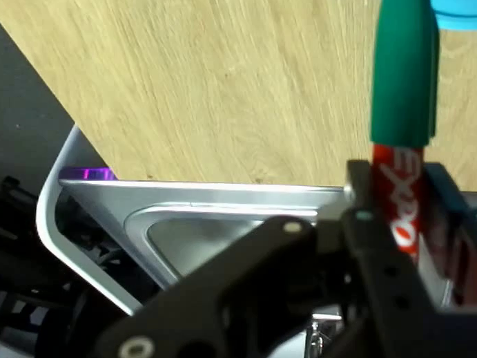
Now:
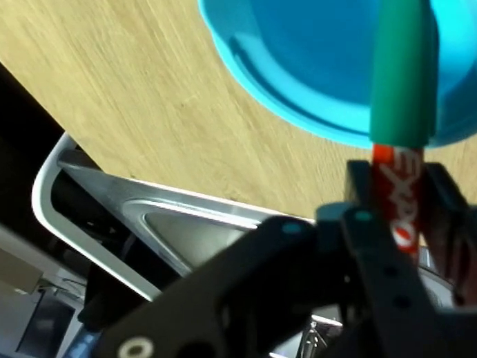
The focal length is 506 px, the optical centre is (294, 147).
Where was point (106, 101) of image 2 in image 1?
[142, 87]
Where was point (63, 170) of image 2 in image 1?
[64, 189]
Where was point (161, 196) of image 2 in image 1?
[174, 198]
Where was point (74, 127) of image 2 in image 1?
[95, 127]
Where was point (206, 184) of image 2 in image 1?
[231, 168]
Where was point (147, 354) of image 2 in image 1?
on the gripper
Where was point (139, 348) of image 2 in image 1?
on the gripper
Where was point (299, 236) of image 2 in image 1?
on the gripper
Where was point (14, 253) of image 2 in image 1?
out of view
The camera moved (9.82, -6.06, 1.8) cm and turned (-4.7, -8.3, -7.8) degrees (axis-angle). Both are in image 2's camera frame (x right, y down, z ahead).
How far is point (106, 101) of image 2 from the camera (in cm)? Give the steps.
In image 1: (142, 87)
Lens distortion: small
Corrected for the turn = (142, 87) rotated by (4.7, 8.3, 7.8) degrees = (229, 32)
Disparity in x = 229 − 106 = 123 px
Pixels from centre = 229 − 294 = -65 px
Depth = (focal length × move right − pixels from centre × move ahead) / disparity = (506 × 9.82 − (-65) × 1.8) / 123 = (4968.92 − (-117)) / 123 = 5085.92 / 123 = 41.3 cm
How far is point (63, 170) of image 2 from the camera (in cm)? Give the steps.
In image 1: (64, 189)
Lens distortion: small
Corrected for the turn = (64, 189) rotated by (4.7, 8.3, 7.8) degrees = (147, 121)
Disparity in x = 147 − 63 = 84 px
Pixels from centre = 147 − 294 = -147 px
Depth = (focal length × move right − pixels from centre × move ahead) / disparity = (506 × 9.82 − (-147) × 1.8) / 84 = (4968.92 − (-264.6)) / 84 = 5233.52 / 84 = 62.3 cm
